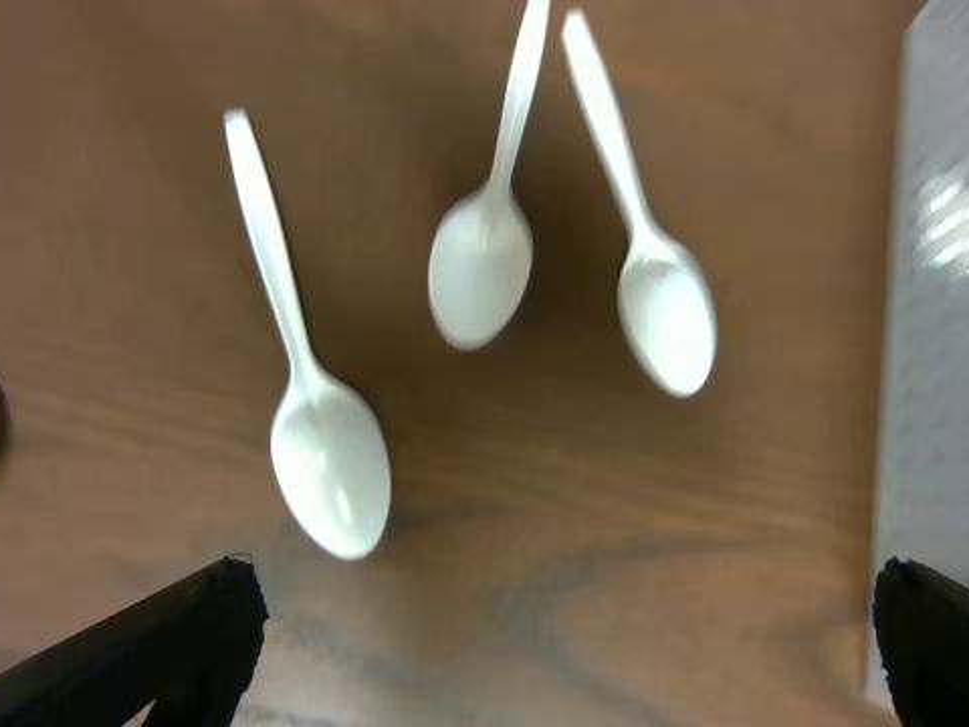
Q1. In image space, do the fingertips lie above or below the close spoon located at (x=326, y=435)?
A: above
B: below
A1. B

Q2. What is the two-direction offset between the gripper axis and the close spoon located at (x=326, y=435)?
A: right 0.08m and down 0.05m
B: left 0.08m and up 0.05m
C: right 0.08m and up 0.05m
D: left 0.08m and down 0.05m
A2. D

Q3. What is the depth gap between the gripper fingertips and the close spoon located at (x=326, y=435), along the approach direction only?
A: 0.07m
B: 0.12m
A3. B

